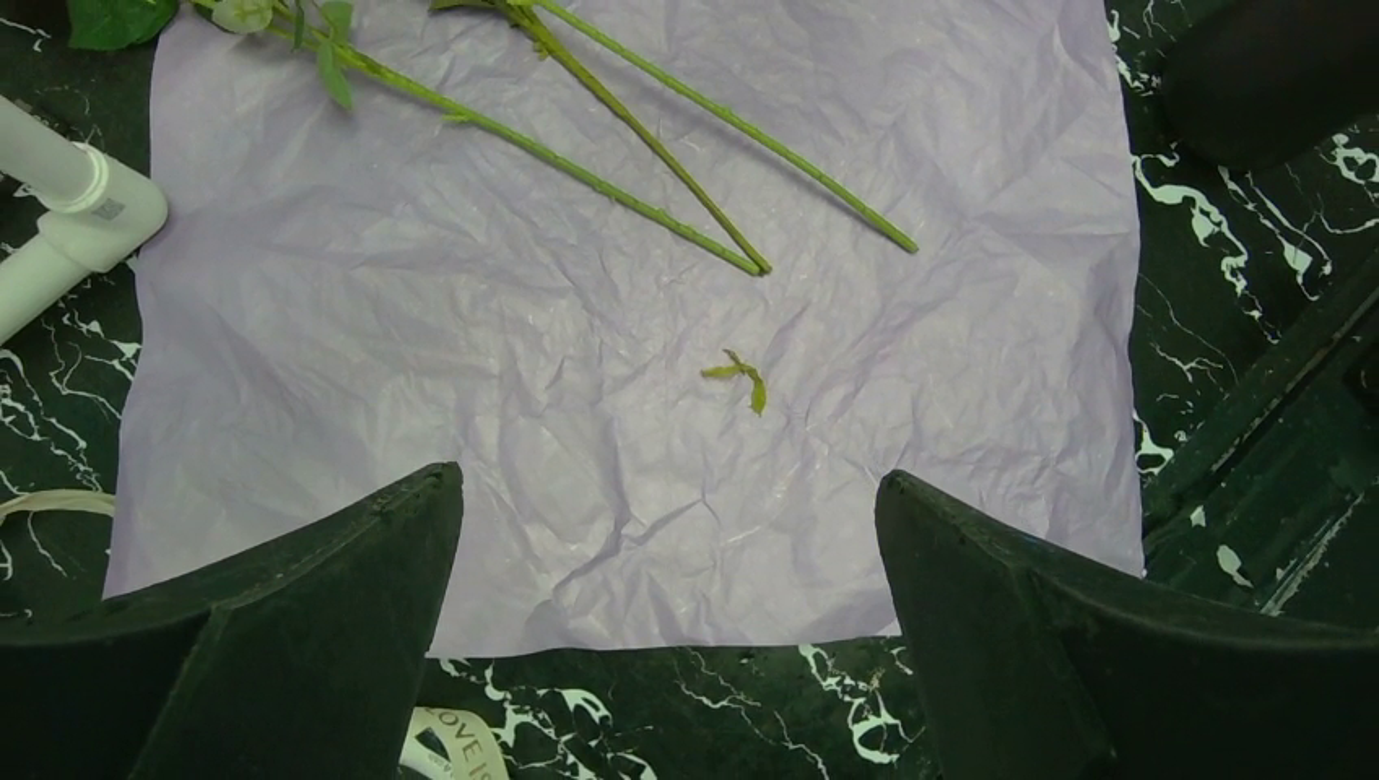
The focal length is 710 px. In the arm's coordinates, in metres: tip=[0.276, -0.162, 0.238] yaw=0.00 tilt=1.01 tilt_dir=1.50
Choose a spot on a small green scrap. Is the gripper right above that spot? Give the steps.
Small green scrap: pixel (739, 369)
Going straight down, the gripper lands at: (628, 485)
Error right in the picture ≈ 0.058 m
Error up in the picture ≈ 0.061 m
Picture right, in the arm's axes = (cos(yaw), sin(yaw)) = (cos(0.00), sin(0.00)) = (1.000, 0.000)
Picture up, in the arm's axes = (-sin(yaw), cos(yaw)) = (0.000, 1.000)
Move = error right × picture right + error up × picture up = 0.058 × (1.000, 0.000) + 0.061 × (0.000, 1.000) = (0.058, 0.061) m
Goal = tip + move = (0.276, -0.162) + (0.058, 0.061) = (0.334, -0.101) m
Length of the move = √(0.058² + 0.061²) = 0.084 m
Lined up (within 0.02 m)? 0.084 ≥ 0.02, so no
